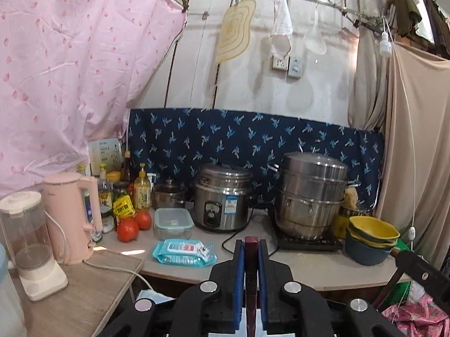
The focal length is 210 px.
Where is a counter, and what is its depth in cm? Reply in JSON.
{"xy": [313, 270], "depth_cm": 68.5}
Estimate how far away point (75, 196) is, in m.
0.420
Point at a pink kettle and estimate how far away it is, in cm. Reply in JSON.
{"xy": [73, 214], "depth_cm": 42.0}
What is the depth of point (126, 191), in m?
0.838
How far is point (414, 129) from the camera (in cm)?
89.9
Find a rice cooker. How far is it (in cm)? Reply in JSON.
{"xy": [223, 197], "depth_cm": 82.4}
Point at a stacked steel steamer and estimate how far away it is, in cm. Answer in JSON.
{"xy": [311, 193], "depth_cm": 75.3}
